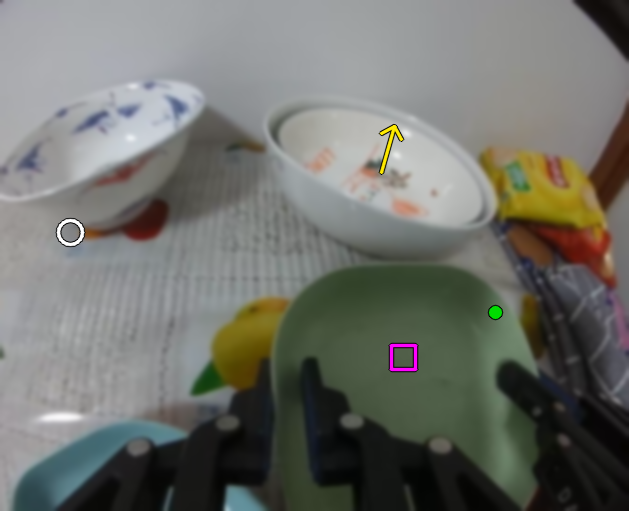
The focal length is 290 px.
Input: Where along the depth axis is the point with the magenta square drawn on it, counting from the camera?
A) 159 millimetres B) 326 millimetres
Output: A
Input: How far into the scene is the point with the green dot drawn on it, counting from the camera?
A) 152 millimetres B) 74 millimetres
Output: A
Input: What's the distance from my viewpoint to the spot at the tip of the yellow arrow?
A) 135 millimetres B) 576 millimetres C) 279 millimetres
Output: C
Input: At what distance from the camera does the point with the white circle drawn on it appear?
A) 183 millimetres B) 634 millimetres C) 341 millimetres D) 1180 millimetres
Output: A
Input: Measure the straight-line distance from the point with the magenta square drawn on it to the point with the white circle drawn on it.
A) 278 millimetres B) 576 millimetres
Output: A
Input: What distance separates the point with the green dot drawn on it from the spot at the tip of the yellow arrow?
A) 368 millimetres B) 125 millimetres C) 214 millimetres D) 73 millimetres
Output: C
